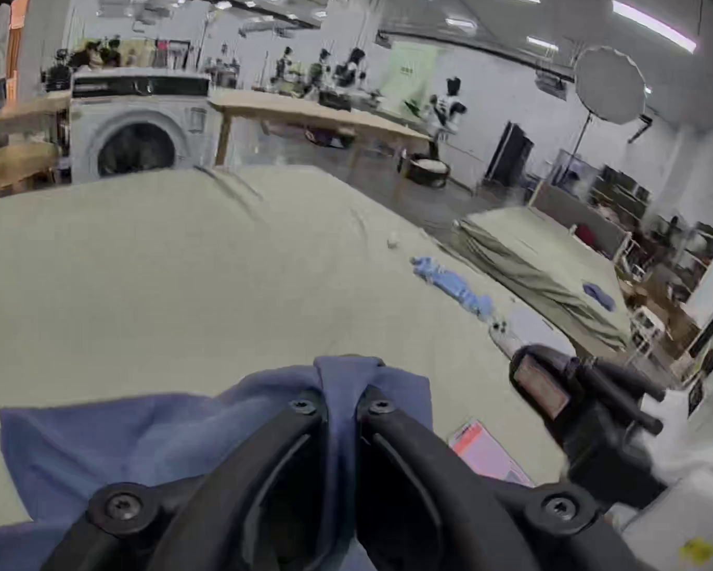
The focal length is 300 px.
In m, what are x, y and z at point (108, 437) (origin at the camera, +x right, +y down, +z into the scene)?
(-0.239, 0.159, 0.200)

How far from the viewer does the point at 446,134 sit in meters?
3.481

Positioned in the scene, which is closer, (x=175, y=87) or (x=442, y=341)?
(x=442, y=341)

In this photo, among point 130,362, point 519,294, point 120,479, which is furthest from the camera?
point 519,294

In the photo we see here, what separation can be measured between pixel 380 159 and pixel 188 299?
14.582 ft

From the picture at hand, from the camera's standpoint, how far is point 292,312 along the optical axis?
0.450 metres

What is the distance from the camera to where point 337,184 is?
1.003 meters

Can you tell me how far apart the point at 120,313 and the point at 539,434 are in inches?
26.01

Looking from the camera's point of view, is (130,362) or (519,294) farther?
(519,294)

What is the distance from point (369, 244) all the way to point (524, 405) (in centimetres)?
48.5

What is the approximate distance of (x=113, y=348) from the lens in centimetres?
28.4

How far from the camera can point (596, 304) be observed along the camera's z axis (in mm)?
1208

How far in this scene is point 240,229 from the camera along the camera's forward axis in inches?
22.75

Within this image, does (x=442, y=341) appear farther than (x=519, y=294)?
No

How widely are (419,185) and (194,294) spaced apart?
3.756m

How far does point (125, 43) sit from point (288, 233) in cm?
703.7

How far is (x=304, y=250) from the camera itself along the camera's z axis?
23.42 inches

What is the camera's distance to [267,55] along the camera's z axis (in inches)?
222.28

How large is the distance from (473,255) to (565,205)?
6.687 feet

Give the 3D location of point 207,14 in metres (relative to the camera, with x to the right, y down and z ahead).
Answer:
(-3.409, -6.243, 4.266)

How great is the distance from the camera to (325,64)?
416.6 centimetres

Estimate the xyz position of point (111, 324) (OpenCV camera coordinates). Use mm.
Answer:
(-327, 61, 306)

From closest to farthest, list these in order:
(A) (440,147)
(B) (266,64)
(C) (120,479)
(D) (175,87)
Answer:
(C) (120,479)
(D) (175,87)
(A) (440,147)
(B) (266,64)
